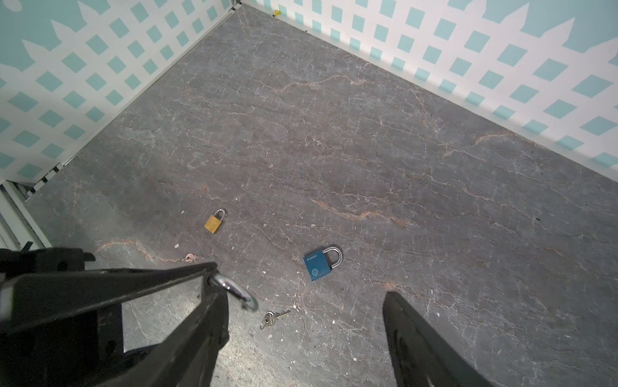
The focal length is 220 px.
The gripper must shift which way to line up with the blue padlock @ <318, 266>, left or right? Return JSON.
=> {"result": "right"}
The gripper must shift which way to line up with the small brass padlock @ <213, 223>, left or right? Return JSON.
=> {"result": "left"}
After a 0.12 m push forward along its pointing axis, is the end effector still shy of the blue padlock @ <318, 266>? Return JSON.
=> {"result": true}
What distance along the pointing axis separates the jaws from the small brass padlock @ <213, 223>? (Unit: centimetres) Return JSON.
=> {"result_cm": 26.8}
